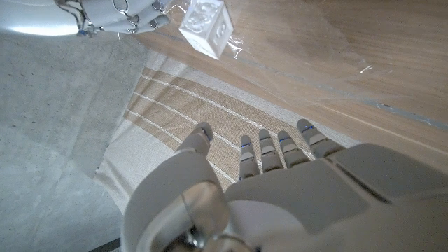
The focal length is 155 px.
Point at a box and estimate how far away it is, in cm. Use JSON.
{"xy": [204, 28], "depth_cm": 21.2}
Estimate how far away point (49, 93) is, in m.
0.749
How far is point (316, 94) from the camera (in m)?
0.321
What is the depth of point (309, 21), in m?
0.172
